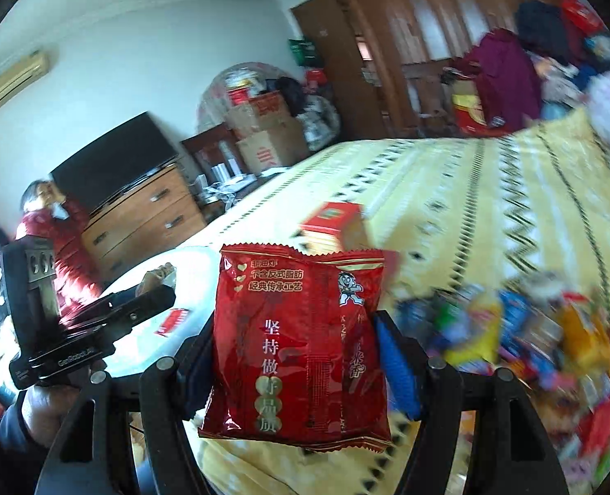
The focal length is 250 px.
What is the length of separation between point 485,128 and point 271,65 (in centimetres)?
207.4

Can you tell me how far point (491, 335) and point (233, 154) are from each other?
6.614ft

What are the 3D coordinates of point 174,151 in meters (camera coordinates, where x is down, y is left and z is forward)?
(-0.645, 0.868, 1.421)

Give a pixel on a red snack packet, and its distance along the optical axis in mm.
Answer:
(298, 345), 91 mm

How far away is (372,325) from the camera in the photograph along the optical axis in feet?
0.33

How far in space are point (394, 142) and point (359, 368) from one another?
1.26 meters

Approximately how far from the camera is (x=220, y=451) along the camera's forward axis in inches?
9.62

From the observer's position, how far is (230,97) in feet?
5.76

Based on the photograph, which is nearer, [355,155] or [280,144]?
[355,155]

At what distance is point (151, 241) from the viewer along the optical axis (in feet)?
4.12

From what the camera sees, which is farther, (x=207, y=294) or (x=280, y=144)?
(x=280, y=144)

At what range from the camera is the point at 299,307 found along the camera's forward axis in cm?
9.9

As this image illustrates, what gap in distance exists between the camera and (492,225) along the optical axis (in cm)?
44.2

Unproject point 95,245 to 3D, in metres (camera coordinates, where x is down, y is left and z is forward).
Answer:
(-0.013, 1.137, 1.011)

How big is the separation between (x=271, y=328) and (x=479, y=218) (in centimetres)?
57.5

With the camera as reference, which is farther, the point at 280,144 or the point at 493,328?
the point at 280,144

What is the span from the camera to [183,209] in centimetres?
137.4

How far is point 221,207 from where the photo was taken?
1659mm
